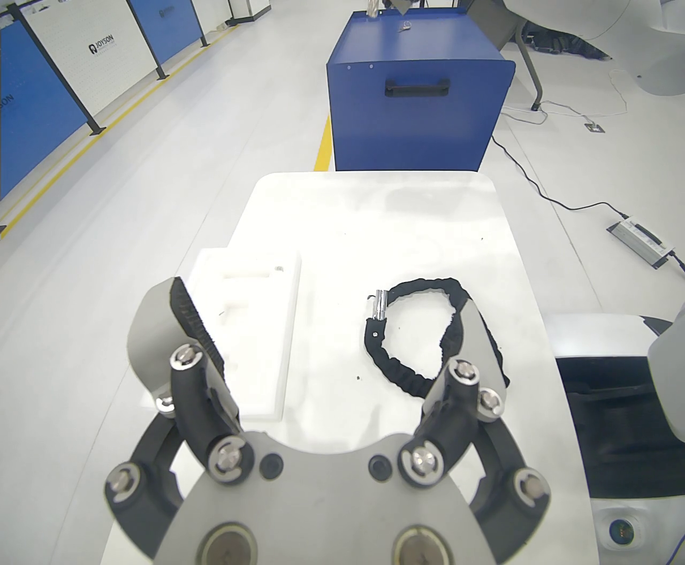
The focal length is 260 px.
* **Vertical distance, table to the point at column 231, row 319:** 2.8 centimeters
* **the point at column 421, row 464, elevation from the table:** 32.2 centimeters
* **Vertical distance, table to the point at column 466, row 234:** 0.0 centimeters
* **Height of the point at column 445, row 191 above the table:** 0.0 centimeters
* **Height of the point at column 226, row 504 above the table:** 32.7 centimeters
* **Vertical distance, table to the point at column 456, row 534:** 32.4 centimeters
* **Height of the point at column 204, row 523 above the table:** 32.9 centimeters
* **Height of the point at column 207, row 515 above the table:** 32.8 centimeters
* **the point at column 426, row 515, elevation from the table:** 32.4 centimeters
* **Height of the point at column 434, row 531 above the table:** 32.4 centimeters
